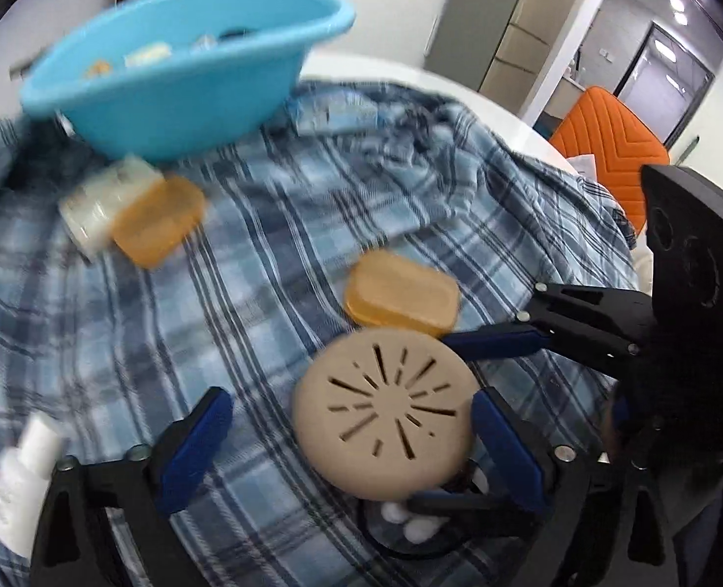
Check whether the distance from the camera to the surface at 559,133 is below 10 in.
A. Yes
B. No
B

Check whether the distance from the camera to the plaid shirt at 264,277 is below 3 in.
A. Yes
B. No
B

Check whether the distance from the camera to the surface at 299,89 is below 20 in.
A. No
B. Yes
B

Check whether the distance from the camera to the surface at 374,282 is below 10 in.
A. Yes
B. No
A

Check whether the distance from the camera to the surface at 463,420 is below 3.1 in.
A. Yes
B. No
B

